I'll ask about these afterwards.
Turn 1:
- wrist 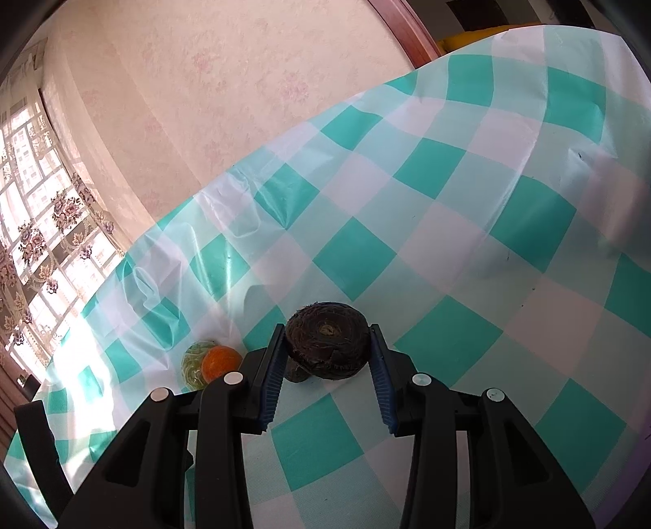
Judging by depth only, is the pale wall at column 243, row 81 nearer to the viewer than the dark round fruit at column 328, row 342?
Nope.
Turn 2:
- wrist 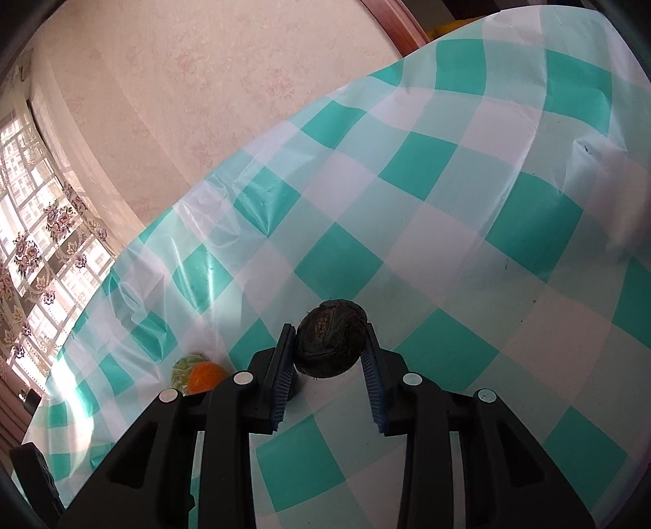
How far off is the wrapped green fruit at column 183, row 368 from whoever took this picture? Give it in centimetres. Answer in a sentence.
From the viewpoint of this photo, the wrapped green fruit at column 183, row 368 is 21.5 centimeters away.
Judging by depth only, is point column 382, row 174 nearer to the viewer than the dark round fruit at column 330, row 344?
Nope.
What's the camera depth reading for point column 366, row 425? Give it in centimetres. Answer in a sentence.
The scene depth at point column 366, row 425 is 12.7 centimeters.
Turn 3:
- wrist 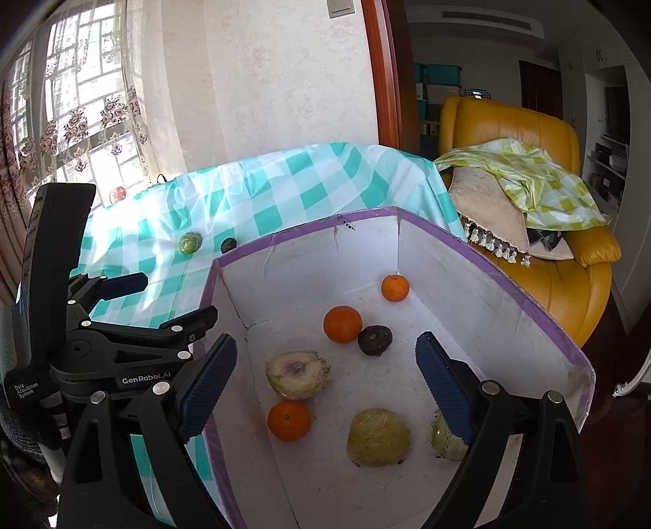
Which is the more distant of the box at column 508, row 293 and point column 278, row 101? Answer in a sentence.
From the camera's viewpoint, the farther of the box at column 508, row 293 and point column 278, row 101 is point column 278, row 101.
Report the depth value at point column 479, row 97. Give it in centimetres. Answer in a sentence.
The estimated depth of point column 479, row 97 from the camera is 242.9 centimeters.
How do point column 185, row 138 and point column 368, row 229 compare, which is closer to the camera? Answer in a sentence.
Point column 185, row 138 and point column 368, row 229 differ in depth, and the closer of them is point column 368, row 229.
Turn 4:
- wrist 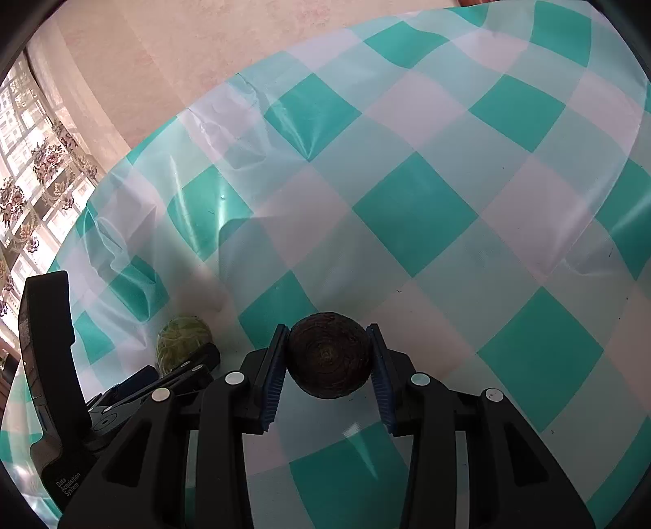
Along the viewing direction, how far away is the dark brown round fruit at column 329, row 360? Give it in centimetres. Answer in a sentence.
Seen from the camera, the dark brown round fruit at column 329, row 360 lies at a depth of 9.8 centimeters.
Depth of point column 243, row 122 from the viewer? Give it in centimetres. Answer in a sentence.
Point column 243, row 122 sits 16.3 centimeters from the camera.
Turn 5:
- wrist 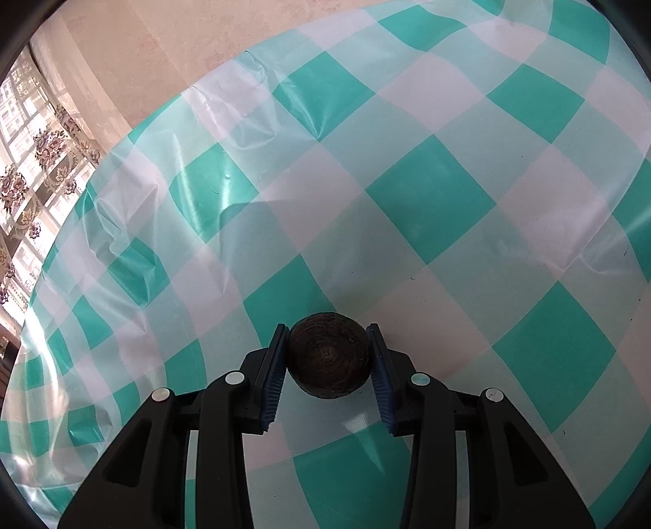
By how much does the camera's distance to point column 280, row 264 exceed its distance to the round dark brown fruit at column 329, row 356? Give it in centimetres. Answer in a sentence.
The difference in camera distance, point column 280, row 264 minus the round dark brown fruit at column 329, row 356, is 6.7 centimeters.
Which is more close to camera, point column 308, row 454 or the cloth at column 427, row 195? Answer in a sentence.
Out of point column 308, row 454 and the cloth at column 427, row 195, closest to the camera is point column 308, row 454.
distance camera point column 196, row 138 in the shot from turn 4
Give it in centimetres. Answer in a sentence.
The camera sees point column 196, row 138 in the shot from turn 4 at a depth of 16.0 centimeters.
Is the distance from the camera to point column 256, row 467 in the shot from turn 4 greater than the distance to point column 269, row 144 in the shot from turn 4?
Nope.
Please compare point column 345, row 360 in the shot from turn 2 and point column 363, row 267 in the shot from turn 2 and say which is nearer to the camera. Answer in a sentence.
Comparing point column 345, row 360 in the shot from turn 2 and point column 363, row 267 in the shot from turn 2, the smaller distance from the camera belongs to point column 345, row 360 in the shot from turn 2.
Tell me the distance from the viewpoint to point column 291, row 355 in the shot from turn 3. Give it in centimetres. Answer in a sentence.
From where the picture was taken, point column 291, row 355 in the shot from turn 3 is about 24.9 centimeters away.
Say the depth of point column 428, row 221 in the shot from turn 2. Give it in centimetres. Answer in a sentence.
The camera is separated from point column 428, row 221 in the shot from turn 2 by 17.1 centimeters.
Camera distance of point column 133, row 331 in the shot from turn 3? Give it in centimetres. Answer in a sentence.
The camera sees point column 133, row 331 in the shot from turn 3 at a depth of 10.5 centimeters.
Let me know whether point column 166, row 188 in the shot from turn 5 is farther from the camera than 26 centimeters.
Nope.
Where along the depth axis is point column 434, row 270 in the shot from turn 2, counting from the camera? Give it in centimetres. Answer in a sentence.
Measured from the camera, point column 434, row 270 in the shot from turn 2 is 16.5 centimeters away.
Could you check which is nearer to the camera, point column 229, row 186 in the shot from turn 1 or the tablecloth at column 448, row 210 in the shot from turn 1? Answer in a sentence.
From the camera's viewpoint, the closer of point column 229, row 186 in the shot from turn 1 and the tablecloth at column 448, row 210 in the shot from turn 1 is the tablecloth at column 448, row 210 in the shot from turn 1.
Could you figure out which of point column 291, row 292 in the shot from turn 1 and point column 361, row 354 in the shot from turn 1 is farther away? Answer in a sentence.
Of point column 291, row 292 in the shot from turn 1 and point column 361, row 354 in the shot from turn 1, the camera is farther from point column 291, row 292 in the shot from turn 1.
